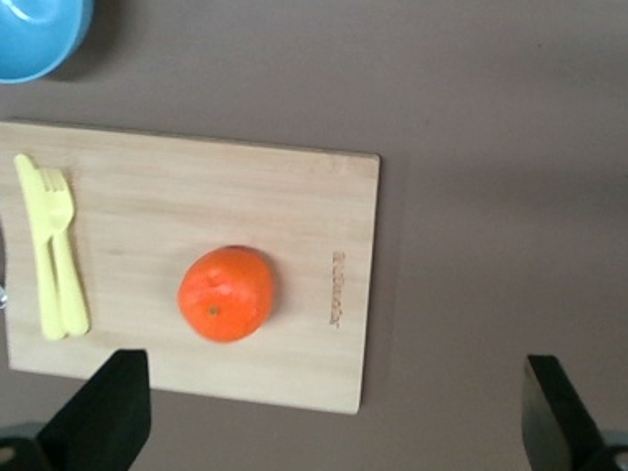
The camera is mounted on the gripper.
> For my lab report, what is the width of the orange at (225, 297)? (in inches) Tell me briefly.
The true width of the orange at (225, 297) is 3.0in.
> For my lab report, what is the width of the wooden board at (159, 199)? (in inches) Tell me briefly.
The true width of the wooden board at (159, 199) is 12.9in.
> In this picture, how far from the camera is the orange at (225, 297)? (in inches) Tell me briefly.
The camera sees the orange at (225, 297) at a depth of 19.4in.
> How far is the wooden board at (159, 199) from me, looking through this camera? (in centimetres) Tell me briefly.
In camera coordinates, the wooden board at (159, 199) has a depth of 53.9cm.
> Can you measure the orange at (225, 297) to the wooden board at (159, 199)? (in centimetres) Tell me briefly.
Taking depth into account, the orange at (225, 297) and the wooden board at (159, 199) are 10.9cm apart.
